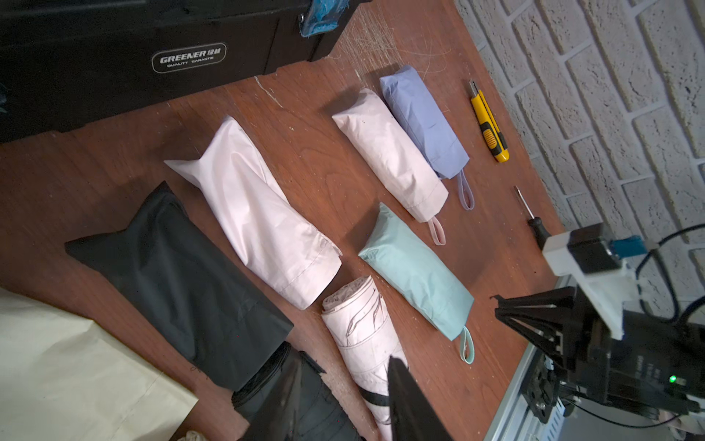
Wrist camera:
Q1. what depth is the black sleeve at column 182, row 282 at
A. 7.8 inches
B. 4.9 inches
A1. A. 7.8 inches

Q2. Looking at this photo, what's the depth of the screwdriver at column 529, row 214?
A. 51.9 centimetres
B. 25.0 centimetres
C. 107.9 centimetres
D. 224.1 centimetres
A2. A. 51.9 centimetres

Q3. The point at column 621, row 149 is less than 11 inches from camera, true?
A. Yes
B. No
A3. B. No

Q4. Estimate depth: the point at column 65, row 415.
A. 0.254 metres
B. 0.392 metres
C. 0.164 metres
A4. C. 0.164 metres

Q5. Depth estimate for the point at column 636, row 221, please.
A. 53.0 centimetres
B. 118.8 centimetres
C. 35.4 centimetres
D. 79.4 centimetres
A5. A. 53.0 centimetres

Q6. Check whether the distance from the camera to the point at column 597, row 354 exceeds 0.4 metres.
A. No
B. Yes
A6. A. No

